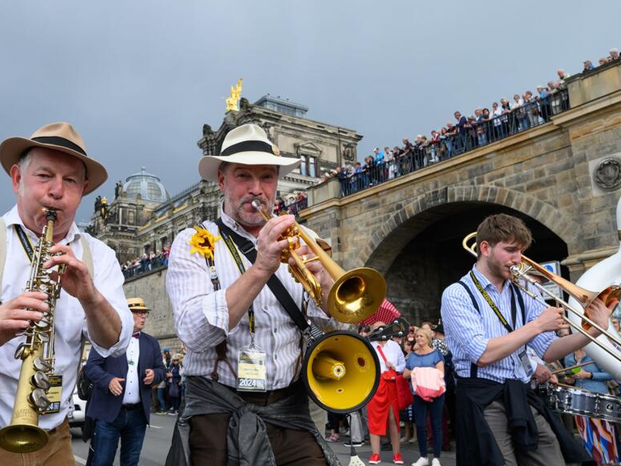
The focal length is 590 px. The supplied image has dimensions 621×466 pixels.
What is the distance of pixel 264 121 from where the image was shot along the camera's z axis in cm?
3323

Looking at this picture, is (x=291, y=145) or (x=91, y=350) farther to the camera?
(x=291, y=145)

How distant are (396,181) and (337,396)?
15218 mm

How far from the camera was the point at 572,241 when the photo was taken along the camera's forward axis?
503 inches

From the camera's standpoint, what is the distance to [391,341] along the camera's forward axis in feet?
33.4

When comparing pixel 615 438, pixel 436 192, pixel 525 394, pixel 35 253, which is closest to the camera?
pixel 35 253

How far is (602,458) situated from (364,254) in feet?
38.5

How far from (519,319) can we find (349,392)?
171 centimetres

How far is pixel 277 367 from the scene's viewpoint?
245 centimetres

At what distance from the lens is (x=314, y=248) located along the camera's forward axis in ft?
7.98

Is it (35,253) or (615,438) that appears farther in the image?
(615,438)

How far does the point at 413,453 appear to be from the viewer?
952 centimetres

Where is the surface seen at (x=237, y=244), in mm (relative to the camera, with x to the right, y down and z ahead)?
(-329, 52, 2679)

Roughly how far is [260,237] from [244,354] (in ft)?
1.62

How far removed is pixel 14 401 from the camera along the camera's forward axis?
2206 mm

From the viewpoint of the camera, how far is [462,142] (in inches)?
626

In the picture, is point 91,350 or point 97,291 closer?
point 97,291

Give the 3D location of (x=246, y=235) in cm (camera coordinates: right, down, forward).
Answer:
(-29, 1, 273)

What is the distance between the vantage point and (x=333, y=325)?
2684 millimetres

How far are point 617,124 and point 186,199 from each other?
35359 millimetres

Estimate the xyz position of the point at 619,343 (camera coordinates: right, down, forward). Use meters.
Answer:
(1.70, 0.61, 3.15)

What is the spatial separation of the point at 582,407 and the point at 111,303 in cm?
295

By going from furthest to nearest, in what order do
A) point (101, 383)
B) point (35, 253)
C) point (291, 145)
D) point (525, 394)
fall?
point (291, 145), point (101, 383), point (525, 394), point (35, 253)
